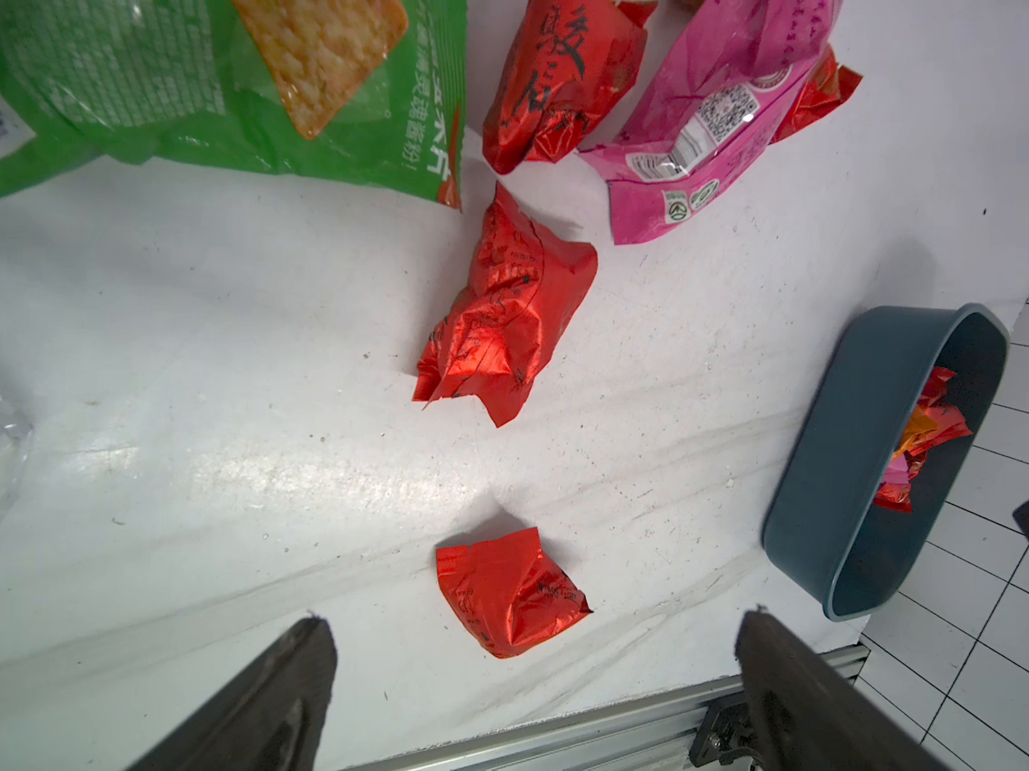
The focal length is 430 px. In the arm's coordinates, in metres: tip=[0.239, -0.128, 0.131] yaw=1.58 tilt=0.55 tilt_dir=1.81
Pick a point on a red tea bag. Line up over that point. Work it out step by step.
Red tea bag: at (516, 601)
Where the gripper would land: (379, 426)
Error right in the image ≈ 0.051 m
Error up in the image ≈ -0.091 m
Image right, in the arm's axes = (cos(yaw), sin(yaw)) = (cos(1.58), sin(1.58)) = (-0.009, 1.000)
Image up, in the arm's axes = (-sin(yaw), cos(yaw)) = (-1.000, -0.009)
Move = error right × image right + error up × image up = 0.051 × (-0.009, 1.000) + (-0.091) × (-1.000, -0.009) = (0.091, 0.052) m
Goal = tip + move = (0.239, -0.128) + (0.091, 0.052) = (0.330, -0.076) m
Length of the move = √(0.091² + 0.052²) = 0.105 m
Lined up to begin with (within 0.02 m)? 0.105 ≥ 0.02, so no
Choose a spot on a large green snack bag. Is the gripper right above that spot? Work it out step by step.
Large green snack bag: at (35, 84)
Where the gripper would land: (379, 426)
Error right in the image ≈ -0.070 m
Error up in the image ≈ 0.106 m
Image right, in the arm's axes = (cos(yaw), sin(yaw)) = (cos(1.58), sin(1.58)) = (-0.009, 1.000)
Image up, in the arm's axes = (-sin(yaw), cos(yaw)) = (-1.000, -0.009)
Move = error right × image right + error up × image up = -0.070 × (-0.009, 1.000) + 0.106 × (-1.000, -0.009) = (-0.105, -0.071) m
Goal = tip + move = (0.239, -0.128) + (-0.105, -0.071) = (0.134, -0.199) m
Length of the move = √((-0.105)² + (-0.071)²) = 0.127 m
Lined up (within 0.02 m)? 0.127 ≥ 0.02, so no
